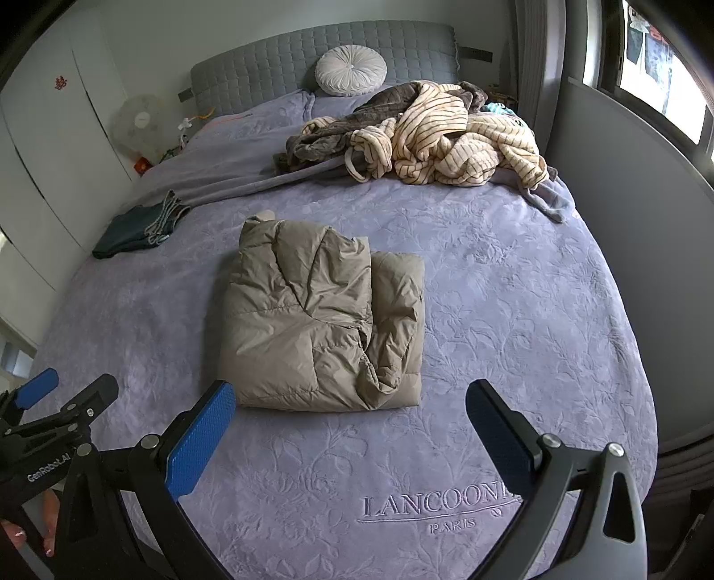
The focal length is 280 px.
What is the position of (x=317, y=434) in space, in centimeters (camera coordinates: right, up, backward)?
(-4.5, -17.8, -34.1)

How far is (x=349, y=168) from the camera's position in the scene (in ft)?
2.030

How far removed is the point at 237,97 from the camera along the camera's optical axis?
121.2 centimetres

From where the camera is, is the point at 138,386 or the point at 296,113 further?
the point at 296,113

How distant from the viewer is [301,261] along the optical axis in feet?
1.200

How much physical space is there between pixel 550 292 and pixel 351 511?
48.6 cm

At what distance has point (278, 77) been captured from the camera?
113.5 centimetres

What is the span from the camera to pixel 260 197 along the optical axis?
27.75 inches

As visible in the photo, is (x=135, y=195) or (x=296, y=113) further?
(x=296, y=113)

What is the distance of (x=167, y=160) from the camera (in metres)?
1.027

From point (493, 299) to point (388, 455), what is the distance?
1.009 ft

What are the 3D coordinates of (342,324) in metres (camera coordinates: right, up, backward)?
(-0.010, -0.026, -0.336)

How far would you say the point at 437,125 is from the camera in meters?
0.542

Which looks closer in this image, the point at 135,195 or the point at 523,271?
the point at 523,271

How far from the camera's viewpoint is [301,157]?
0.638 meters

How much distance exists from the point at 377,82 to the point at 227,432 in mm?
1493

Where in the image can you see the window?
(669, 80)

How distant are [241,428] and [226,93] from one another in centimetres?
178.6
